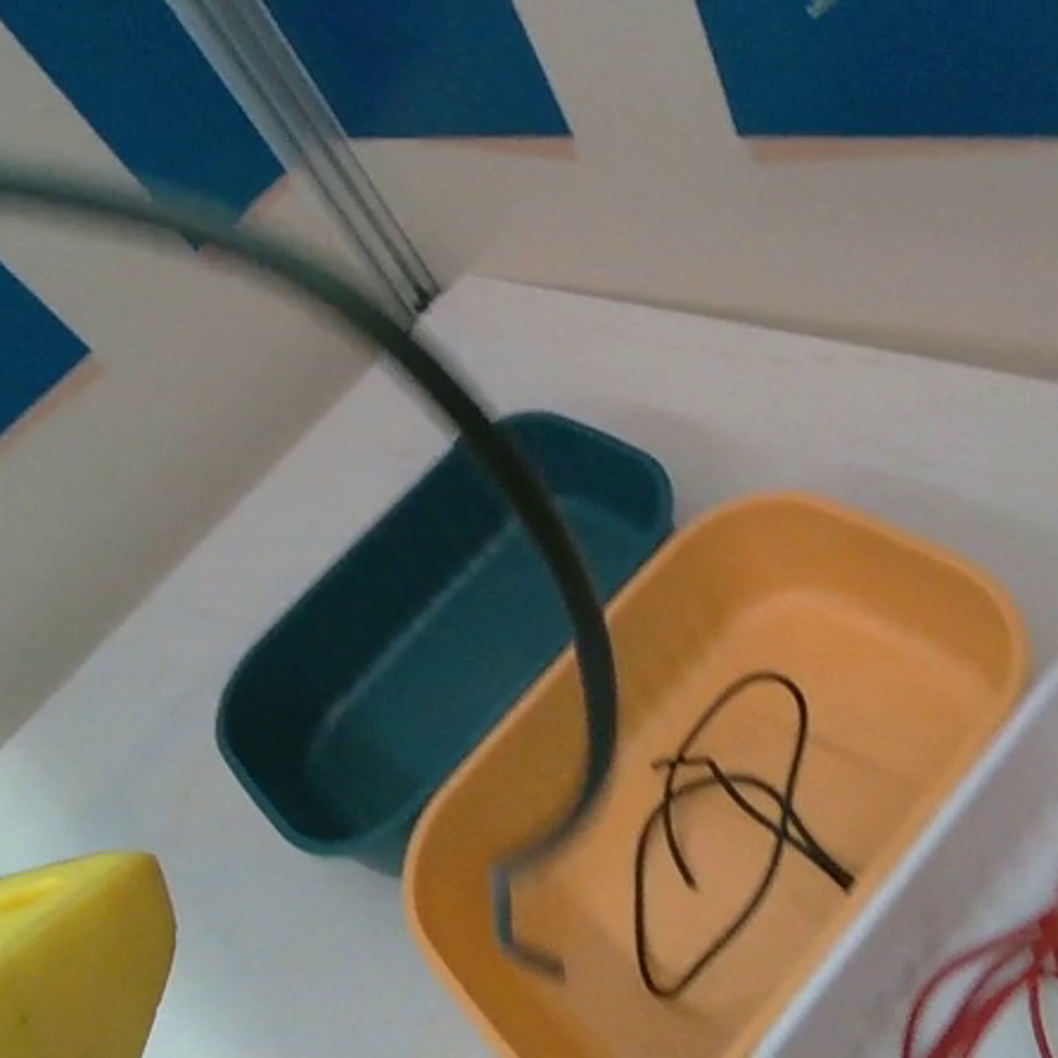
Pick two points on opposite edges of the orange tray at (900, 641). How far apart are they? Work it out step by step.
Physical span ≈ 24.2 cm
Opposite edges: (501, 1051), (892, 529)
Span in pixels = √((892 - 501)² + (1051 - 529)²) = 652 px
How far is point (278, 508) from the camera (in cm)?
68.3
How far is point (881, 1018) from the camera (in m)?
0.317
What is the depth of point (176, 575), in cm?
68.2
